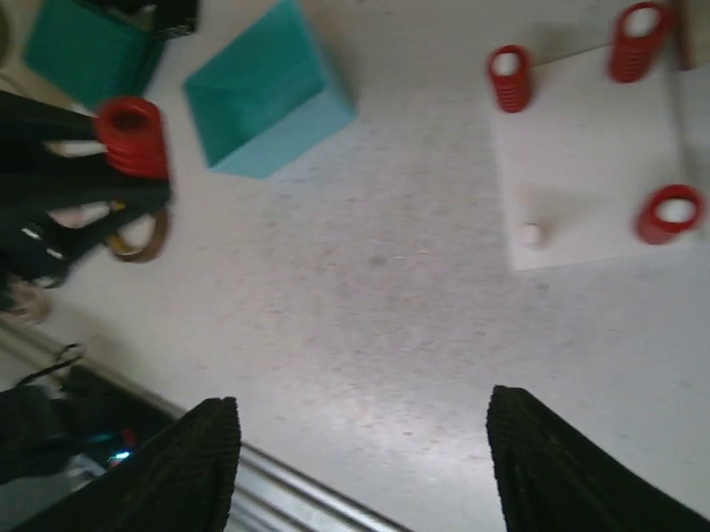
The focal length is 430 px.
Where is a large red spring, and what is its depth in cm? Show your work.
Position in the image: (641, 27)
Edge pixels: (613, 30), (658, 51)
Span in pixels = sqrt((658 - 613)^2 + (51 - 30)^2) = 50 px
Actual span ≈ 3.2 cm
Depth = focal length * actual span / span in pixels = 430 * 3.2 / 50 = 27.5 cm
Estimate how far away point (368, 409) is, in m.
0.397
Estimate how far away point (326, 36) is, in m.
0.443
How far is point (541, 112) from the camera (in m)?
0.338
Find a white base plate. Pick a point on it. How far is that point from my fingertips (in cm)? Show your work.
Where the fingertips would meet: at (355, 412), depth ≈ 9.6 cm
White base plate: at (592, 146), depth ≈ 32.0 cm
Forward = object depth - fingertip depth = 32.0 - 9.6 = 22.4 cm
Right of the fingertips ≈ 18.0 cm
Down from the fingertips ≈ -12.1 cm
Total distance = sqrt(forward^2 + right^2 + down^2) = sqrt(22.4^2 + 18.0^2 + (-12.1)^2) = 31.2 cm
